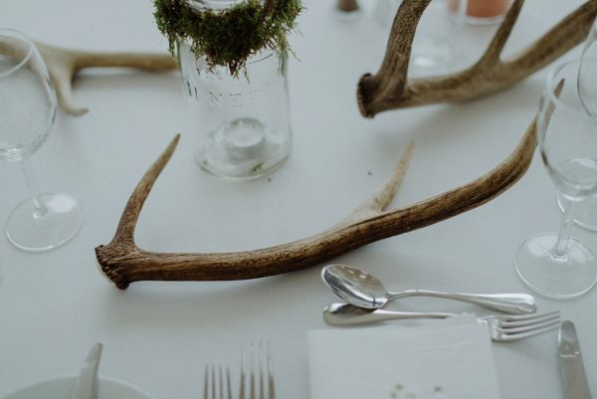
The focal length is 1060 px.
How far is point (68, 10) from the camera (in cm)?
119.1
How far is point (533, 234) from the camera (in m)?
0.90
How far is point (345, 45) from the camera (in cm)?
111.2
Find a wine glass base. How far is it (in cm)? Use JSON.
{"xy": [44, 223], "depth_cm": 93.6}
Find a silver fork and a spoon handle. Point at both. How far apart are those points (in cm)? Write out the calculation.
Silver fork: at (493, 321), depth ≈ 81.7 cm
Spoon handle: at (482, 299), depth ≈ 82.9 cm
Difference in the image plane ≈ 1.7 cm
Depth difference = 82.9 − 81.7 = 1.2 cm
Straight-line distance = √(difference in the image plane² + depth difference²) = √(1.7² + 1.2²) = 2.1 cm
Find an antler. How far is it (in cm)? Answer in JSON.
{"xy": [307, 248], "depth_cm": 86.4}
